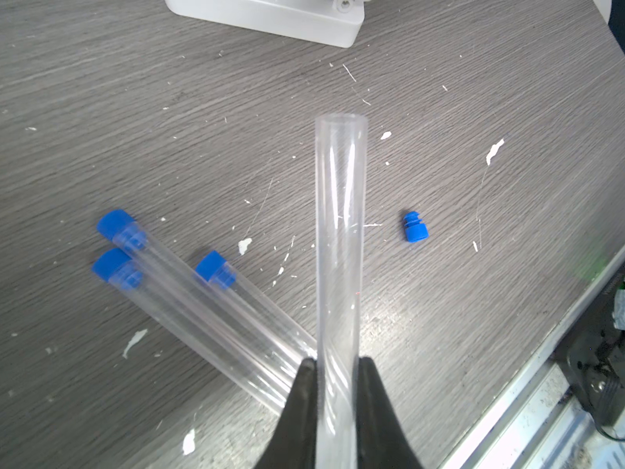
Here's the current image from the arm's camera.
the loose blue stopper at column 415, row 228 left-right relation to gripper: Right.
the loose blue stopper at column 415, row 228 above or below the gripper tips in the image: Above.
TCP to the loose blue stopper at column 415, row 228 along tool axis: 0.114 m.
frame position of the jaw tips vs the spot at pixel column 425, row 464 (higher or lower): Higher.
